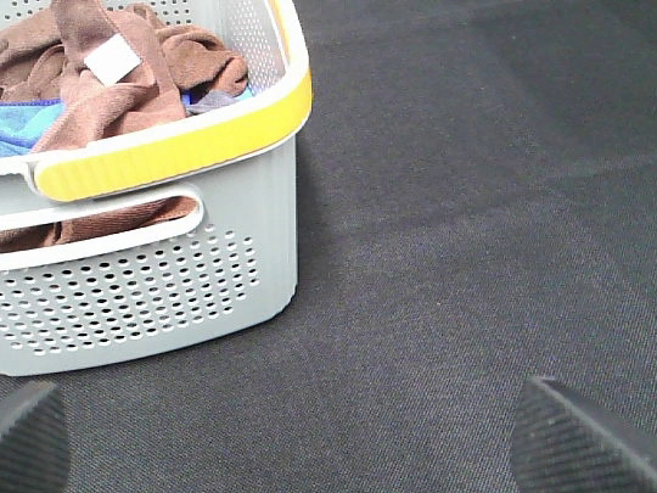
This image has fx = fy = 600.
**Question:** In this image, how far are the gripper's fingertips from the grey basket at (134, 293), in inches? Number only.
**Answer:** 10.1

